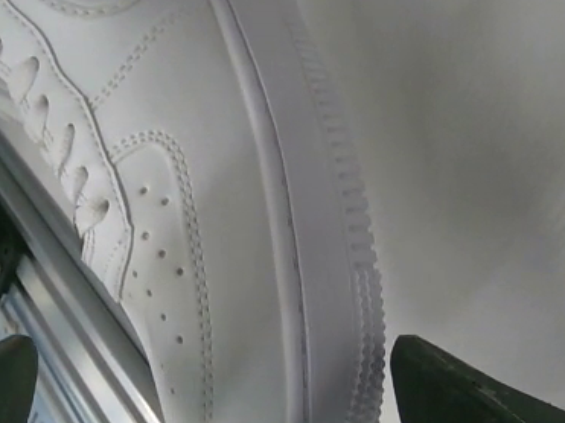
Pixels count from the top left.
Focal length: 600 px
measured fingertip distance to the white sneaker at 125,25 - 0.08 m
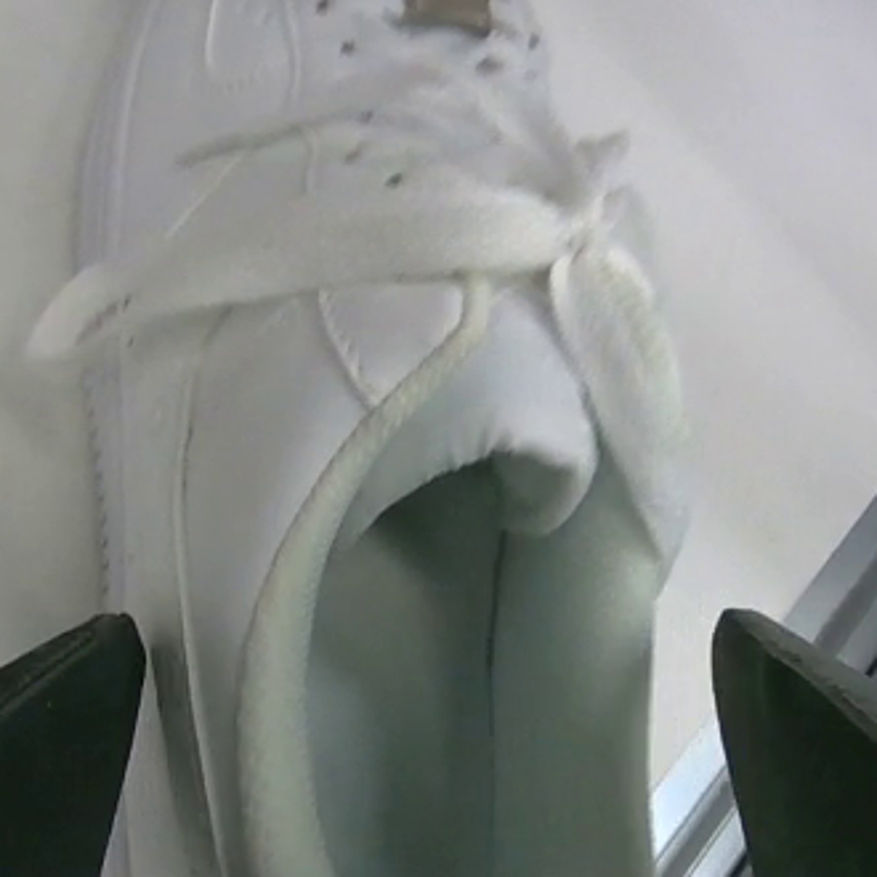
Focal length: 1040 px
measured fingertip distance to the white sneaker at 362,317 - 0.05 m
